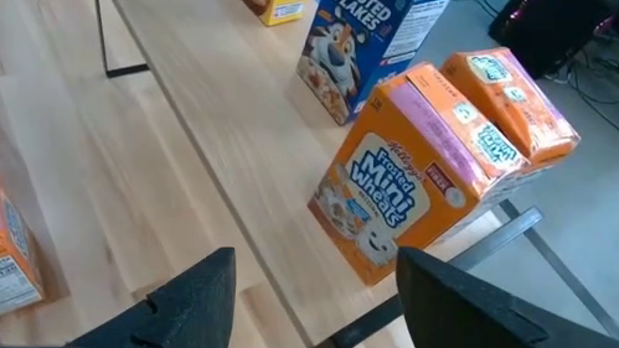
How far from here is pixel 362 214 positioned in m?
0.228

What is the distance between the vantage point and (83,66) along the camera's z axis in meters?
0.480

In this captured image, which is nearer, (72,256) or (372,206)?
(372,206)

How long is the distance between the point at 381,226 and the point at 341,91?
5.58 inches

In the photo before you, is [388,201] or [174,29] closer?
[388,201]

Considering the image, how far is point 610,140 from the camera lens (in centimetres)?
236.3

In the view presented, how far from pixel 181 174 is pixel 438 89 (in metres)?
0.321

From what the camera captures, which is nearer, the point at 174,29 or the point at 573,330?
the point at 573,330

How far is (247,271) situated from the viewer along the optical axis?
39.9 centimetres

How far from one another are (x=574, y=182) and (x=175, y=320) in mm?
2381

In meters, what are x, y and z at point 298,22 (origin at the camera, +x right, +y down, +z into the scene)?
(-0.012, -0.150, 0.406)

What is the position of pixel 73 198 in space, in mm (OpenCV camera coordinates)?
(-235, 25, 384)

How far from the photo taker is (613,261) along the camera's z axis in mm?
1812

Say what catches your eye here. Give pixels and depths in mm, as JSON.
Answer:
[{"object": "orange boxes", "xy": [406, 186], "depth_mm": 193}]

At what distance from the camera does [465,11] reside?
273.5cm

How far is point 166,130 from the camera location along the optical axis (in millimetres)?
465

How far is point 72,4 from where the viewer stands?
532 millimetres

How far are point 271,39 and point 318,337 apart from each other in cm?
26.9
